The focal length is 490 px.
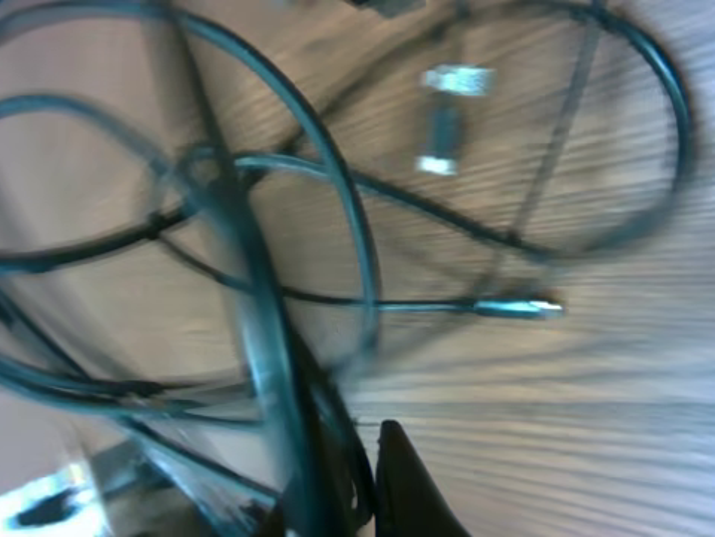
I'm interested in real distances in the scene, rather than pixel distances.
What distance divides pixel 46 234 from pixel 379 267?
2.426 feet

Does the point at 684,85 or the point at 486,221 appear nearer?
the point at 684,85

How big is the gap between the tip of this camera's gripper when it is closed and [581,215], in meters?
0.116

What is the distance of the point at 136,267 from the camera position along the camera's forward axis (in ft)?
1.900

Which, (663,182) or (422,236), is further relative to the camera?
(422,236)

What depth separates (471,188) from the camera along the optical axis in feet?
0.647

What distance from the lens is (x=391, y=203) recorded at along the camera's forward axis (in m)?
0.234

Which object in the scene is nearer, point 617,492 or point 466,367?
point 617,492

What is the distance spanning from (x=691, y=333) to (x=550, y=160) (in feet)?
0.239

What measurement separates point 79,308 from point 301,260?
2.151 feet

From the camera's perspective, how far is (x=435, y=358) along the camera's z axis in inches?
9.47

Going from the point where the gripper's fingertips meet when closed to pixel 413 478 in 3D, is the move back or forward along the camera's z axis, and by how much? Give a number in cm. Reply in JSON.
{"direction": "back", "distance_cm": 2.6}

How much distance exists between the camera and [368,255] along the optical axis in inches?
10.13

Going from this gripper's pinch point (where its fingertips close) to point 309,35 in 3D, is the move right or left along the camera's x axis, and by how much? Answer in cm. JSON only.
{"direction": "left", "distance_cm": 2.7}

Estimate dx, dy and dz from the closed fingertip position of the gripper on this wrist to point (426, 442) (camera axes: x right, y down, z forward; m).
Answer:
(0.035, 0.061, 0.169)

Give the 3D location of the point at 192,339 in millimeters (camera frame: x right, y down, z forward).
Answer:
(-168, 72, 500)

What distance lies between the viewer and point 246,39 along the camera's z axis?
28.4 cm

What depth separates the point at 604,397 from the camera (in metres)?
0.178

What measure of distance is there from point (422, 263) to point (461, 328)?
36mm

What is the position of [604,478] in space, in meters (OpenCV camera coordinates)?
(0.098, 0.083, 0.188)

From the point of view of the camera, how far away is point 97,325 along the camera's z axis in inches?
31.92

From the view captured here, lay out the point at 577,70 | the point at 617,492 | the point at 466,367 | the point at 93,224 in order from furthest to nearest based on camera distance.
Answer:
the point at 93,224 > the point at 466,367 > the point at 617,492 > the point at 577,70

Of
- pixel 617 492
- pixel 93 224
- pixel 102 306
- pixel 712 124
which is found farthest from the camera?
pixel 102 306

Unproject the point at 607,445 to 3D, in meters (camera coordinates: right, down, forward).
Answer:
(0.097, 0.068, 0.183)

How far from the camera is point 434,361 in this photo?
0.242 meters

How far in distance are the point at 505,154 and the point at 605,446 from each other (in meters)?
0.119

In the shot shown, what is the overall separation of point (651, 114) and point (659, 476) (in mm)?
127
